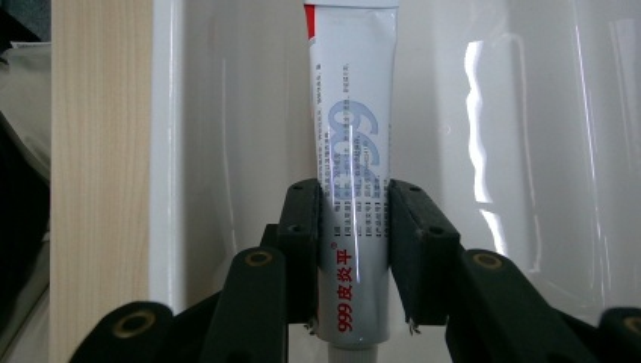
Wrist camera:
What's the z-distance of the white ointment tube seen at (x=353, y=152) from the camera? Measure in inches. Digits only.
3.7

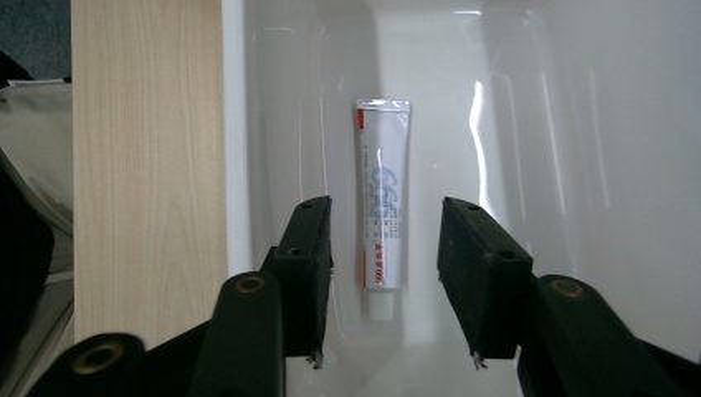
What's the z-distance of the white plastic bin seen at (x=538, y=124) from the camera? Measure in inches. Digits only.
9.4

